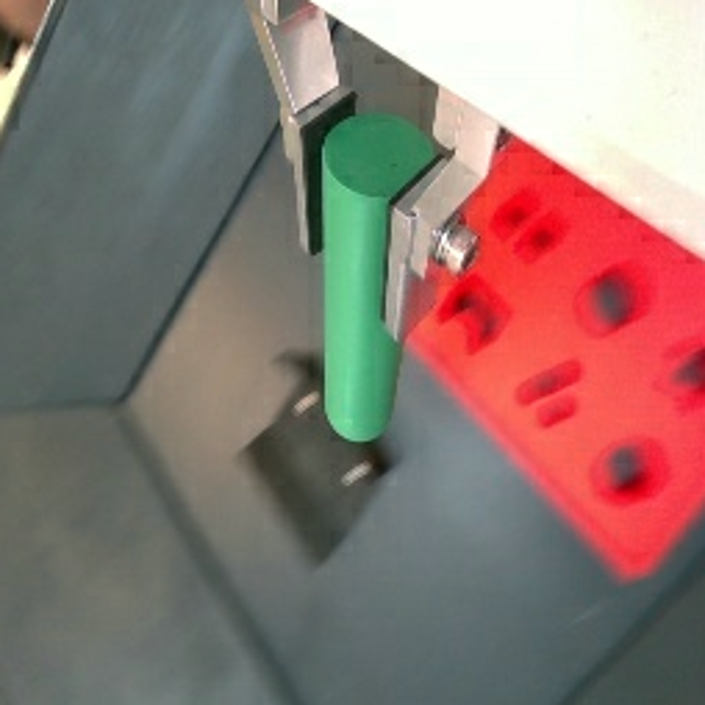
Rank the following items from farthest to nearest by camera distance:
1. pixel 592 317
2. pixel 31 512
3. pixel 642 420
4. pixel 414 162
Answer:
pixel 31 512 > pixel 592 317 > pixel 642 420 > pixel 414 162

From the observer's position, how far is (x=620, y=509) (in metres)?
0.317

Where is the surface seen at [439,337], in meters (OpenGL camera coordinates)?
(0.073, 0.010, -0.366)

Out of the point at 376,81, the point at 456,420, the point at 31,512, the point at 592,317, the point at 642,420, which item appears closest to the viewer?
the point at 642,420

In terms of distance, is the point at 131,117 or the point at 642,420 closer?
the point at 642,420

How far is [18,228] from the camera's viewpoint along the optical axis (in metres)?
0.457

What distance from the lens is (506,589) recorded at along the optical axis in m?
0.389

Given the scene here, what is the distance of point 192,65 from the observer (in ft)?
1.439

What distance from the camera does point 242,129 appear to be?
47.0 cm

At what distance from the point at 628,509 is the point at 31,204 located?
595 millimetres

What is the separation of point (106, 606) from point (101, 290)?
0.264m

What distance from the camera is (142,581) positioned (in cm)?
47.3

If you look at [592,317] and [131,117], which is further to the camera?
[131,117]

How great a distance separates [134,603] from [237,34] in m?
0.466

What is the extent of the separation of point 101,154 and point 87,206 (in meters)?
0.047

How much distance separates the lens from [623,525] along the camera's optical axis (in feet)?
1.038

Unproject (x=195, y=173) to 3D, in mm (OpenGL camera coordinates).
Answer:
(-173, 149, -474)

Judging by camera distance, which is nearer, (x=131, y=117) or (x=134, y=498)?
(x=131, y=117)

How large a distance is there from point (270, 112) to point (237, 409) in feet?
0.822

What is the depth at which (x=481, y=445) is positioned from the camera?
400mm

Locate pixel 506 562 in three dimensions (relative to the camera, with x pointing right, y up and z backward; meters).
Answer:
(0.139, -0.142, -0.390)

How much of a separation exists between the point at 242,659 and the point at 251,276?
0.314 m

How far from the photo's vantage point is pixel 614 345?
0.321 metres
